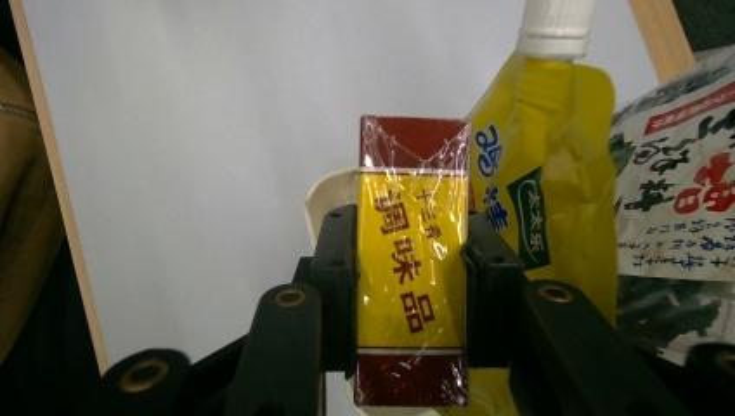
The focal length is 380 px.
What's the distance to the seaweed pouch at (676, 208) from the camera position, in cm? 16.5 centimetres
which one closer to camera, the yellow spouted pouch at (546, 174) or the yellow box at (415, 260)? the yellow box
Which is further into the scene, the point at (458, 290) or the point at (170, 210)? the point at (170, 210)
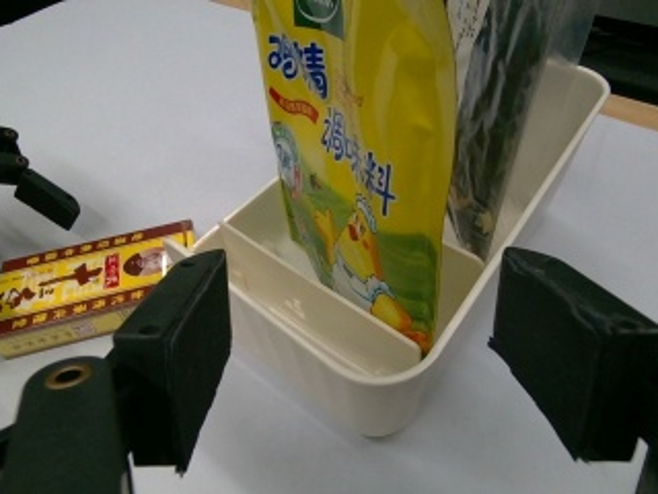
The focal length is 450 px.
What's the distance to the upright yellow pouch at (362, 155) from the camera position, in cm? 15.2 centimetres
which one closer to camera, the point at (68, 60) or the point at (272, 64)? the point at (272, 64)
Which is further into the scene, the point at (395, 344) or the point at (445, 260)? the point at (445, 260)
